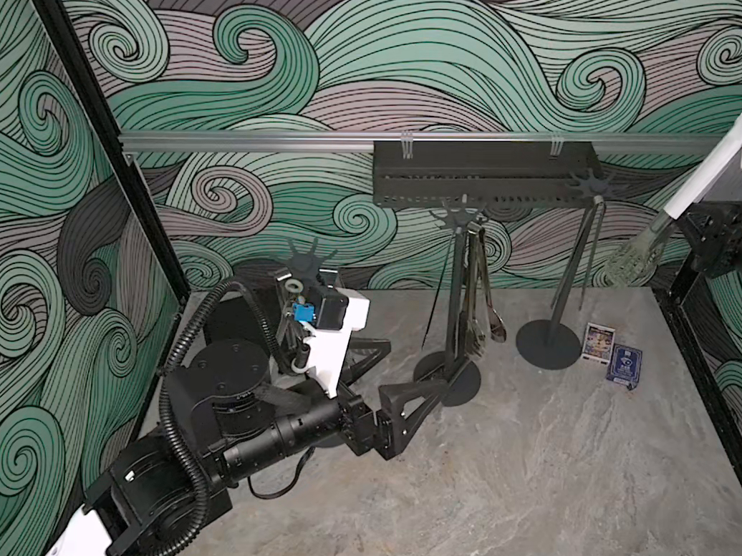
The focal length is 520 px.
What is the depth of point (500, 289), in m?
1.255
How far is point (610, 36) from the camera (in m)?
0.859
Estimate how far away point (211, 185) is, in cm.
106.8
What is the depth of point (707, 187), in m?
0.574
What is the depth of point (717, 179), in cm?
56.9
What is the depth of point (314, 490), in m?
0.935
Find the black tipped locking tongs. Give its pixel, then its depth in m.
(475, 239), 0.750 m
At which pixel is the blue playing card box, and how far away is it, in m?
(624, 366), 1.077 m
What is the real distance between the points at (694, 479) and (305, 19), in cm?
102.5
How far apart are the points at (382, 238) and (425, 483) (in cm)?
54.9
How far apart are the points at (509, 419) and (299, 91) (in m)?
0.719
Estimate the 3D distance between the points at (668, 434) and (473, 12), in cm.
82.4
